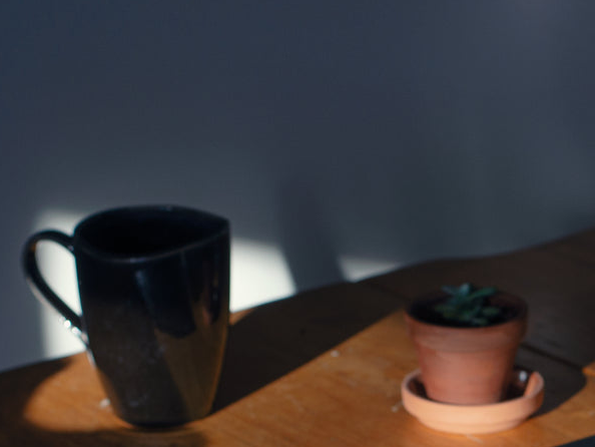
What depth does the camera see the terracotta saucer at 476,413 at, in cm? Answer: 114.4 centimetres
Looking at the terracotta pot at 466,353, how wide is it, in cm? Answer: 6.1 centimetres
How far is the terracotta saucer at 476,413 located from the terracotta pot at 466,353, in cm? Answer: 3.3 centimetres
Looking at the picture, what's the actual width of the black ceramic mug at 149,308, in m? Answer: 0.083 metres
